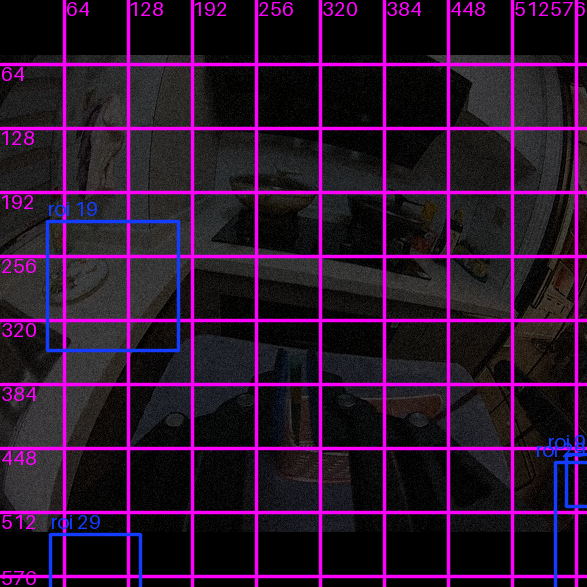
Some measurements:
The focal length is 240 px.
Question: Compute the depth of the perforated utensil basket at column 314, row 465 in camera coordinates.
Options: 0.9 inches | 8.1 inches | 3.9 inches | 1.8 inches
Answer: 8.1 inches

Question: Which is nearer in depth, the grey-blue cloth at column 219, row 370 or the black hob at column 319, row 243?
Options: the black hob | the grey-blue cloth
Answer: the grey-blue cloth

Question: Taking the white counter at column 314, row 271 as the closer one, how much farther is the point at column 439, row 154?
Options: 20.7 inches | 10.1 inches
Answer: 10.1 inches

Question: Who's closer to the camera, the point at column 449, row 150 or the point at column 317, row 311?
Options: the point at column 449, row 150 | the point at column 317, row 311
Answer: the point at column 317, row 311

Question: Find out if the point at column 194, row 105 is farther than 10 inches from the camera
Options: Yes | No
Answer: Yes

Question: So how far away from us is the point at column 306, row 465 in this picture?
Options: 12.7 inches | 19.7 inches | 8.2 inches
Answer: 8.2 inches

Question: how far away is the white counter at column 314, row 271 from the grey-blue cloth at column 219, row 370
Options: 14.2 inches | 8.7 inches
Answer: 14.2 inches

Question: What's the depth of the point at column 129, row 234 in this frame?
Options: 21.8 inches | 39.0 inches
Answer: 21.8 inches

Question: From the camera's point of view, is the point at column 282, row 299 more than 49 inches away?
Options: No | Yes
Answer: No

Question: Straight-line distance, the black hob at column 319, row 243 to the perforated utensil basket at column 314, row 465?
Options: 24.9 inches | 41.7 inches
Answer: 24.9 inches

